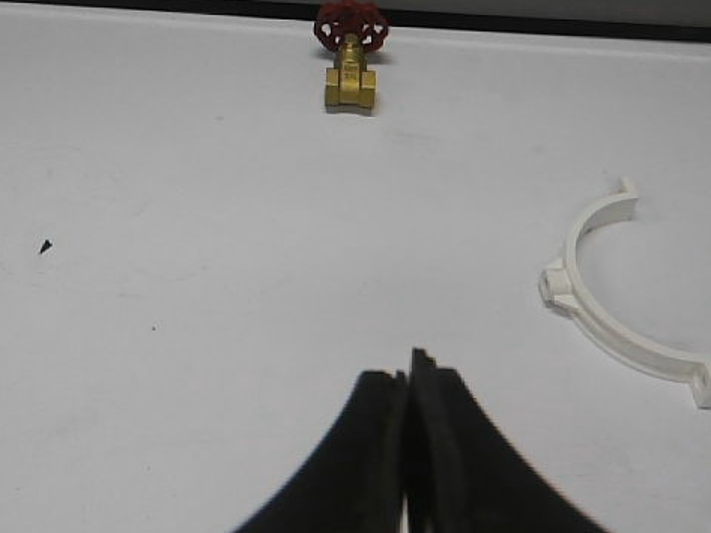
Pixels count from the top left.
Q1. What is the direct line distance between the spot at <511, 364> and the spot at <166, 395>? Use centimeters.
A1. Roughly 17.4 cm

Q2. distance the spot at <498, 17> and the spot at <379, 374>
Use centimeters.
A2. Roughly 51.6 cm

Q3. what is distance of the spot at <498, 17> to the camera
Use centimeters.
A3. Roughly 57.8 cm

Q4. The spot at <353, 177> and the spot at <668, 251>: distance? Use centimeters.
A4. Roughly 19.9 cm

Q5. what is distance of the spot at <668, 251> to the camera
Use centimeters.
A5. Roughly 44.1 cm

Q6. camera to the spot at <232, 47> distance pls
Use centimeters.
A6. Roughly 54.2 cm

